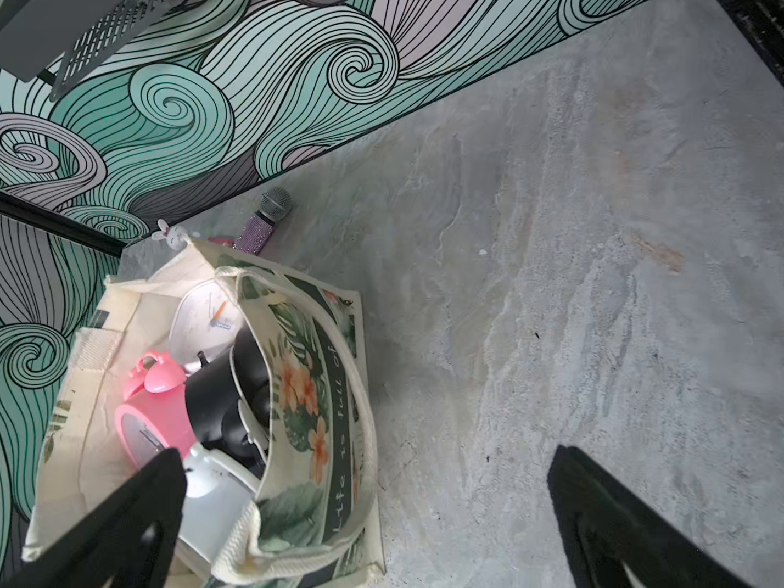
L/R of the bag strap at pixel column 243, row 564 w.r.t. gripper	Left
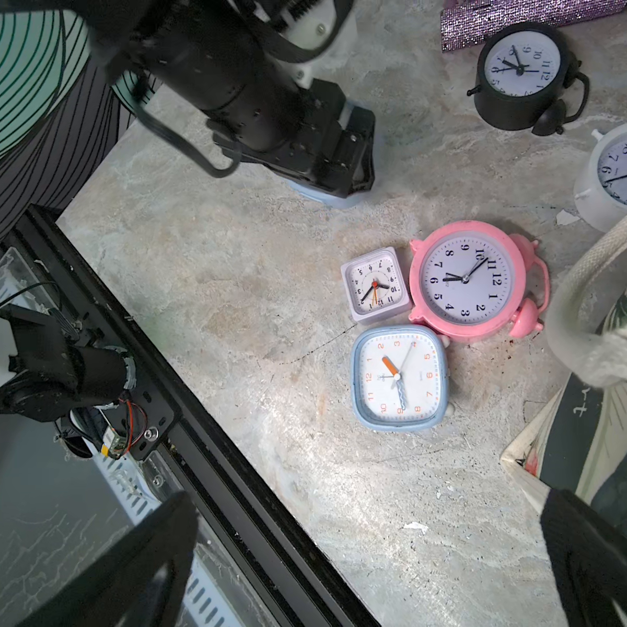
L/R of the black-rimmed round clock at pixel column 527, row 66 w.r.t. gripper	Right
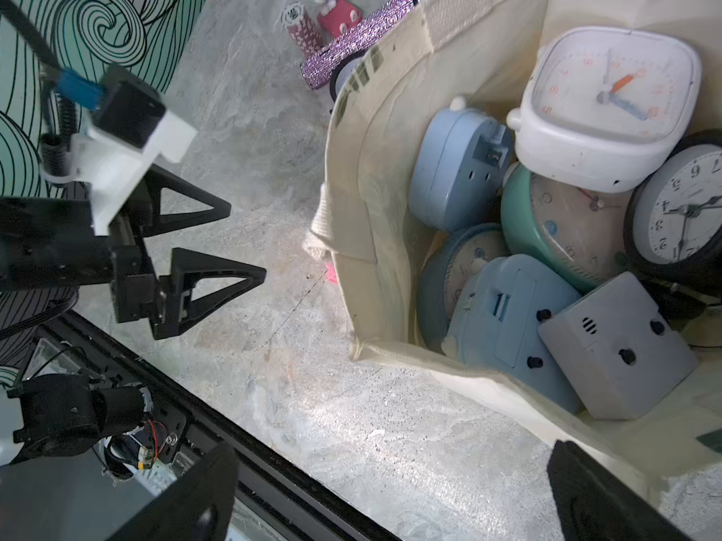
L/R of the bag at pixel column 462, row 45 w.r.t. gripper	Right
